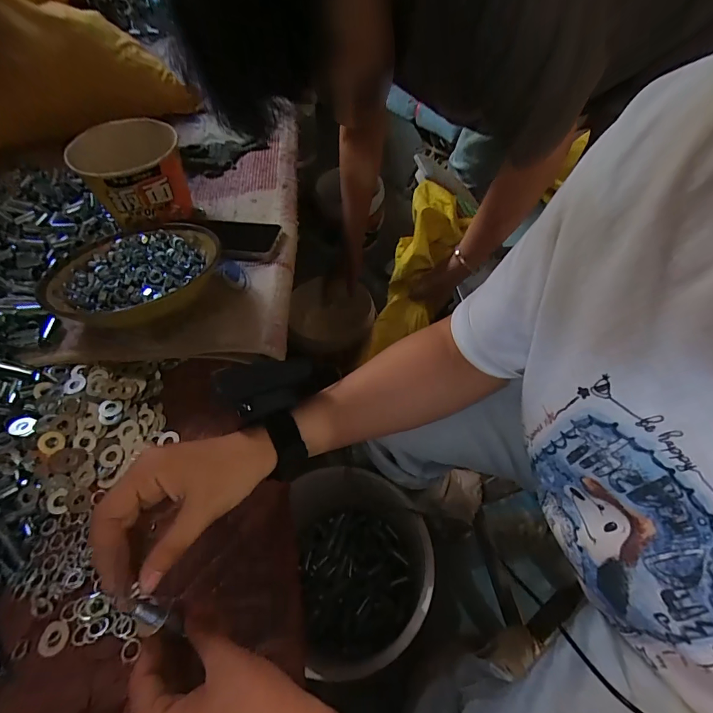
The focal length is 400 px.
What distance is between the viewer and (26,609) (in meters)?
0.315

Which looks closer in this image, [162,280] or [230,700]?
[230,700]

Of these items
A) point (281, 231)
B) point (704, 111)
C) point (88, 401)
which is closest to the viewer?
point (704, 111)

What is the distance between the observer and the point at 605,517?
28.4cm

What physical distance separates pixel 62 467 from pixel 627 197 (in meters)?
0.488

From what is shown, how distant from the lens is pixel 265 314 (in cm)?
47.0

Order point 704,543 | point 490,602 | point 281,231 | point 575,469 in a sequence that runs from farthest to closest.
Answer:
point 490,602 → point 281,231 → point 575,469 → point 704,543

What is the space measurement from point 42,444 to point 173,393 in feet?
0.394

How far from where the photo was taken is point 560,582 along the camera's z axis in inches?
29.47

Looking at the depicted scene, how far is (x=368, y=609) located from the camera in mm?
676

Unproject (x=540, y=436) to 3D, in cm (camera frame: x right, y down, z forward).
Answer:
(14.5, 6.3, 31.3)

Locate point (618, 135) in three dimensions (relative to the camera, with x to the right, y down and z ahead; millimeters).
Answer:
(136, -115, 207)

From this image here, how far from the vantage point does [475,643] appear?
2.305 feet

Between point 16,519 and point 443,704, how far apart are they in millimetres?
495

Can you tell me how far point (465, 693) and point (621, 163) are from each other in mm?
573

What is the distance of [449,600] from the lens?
739mm

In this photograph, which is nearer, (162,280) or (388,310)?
(162,280)

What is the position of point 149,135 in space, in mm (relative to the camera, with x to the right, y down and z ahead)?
(-302, -322, 582)

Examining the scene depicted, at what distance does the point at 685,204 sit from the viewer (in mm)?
182

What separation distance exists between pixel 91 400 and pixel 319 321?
21.68 inches

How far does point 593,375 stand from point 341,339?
68.6 cm

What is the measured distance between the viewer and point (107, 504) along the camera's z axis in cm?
23.3
